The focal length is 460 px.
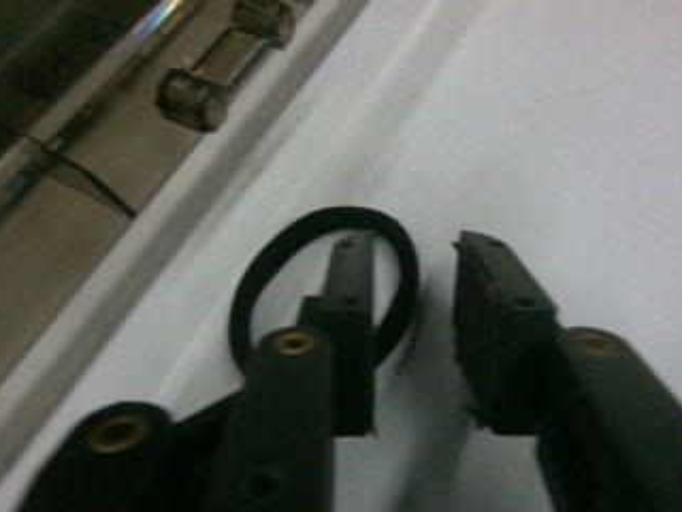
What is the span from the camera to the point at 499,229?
0.388ft

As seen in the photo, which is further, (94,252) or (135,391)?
(94,252)

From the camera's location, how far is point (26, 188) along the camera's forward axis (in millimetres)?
157

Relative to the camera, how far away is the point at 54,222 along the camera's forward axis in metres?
0.149

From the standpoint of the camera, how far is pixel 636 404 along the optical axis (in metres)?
0.054

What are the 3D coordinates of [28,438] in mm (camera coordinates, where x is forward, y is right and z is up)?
(120, -77, -45)

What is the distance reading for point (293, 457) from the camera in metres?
0.050

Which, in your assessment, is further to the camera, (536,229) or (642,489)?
(536,229)

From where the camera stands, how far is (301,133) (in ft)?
0.477

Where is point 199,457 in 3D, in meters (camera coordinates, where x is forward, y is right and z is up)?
(0.063, -0.019, -0.027)

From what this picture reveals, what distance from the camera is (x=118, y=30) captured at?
16.0 cm

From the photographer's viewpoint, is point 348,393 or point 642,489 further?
point 348,393

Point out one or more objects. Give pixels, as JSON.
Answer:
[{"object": "black ring", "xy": [320, 280]}]

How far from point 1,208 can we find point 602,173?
0.182 metres

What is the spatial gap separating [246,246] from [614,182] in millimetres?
101

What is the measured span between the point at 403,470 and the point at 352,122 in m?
0.098

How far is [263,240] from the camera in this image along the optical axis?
131 millimetres

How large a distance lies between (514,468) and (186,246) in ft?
0.334
